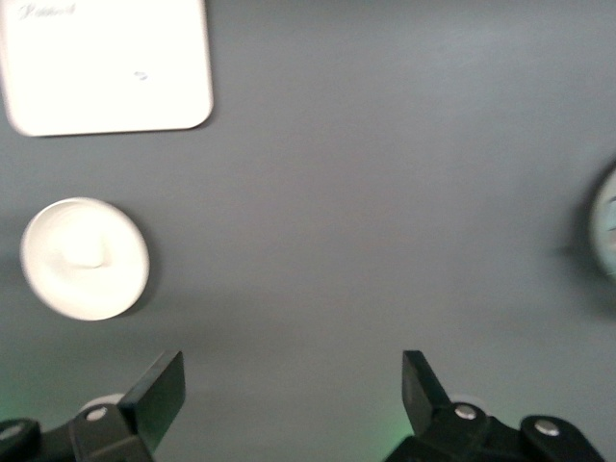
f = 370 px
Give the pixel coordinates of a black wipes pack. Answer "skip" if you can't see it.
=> skip
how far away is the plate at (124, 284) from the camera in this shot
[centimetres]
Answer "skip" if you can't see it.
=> 61.2 centimetres
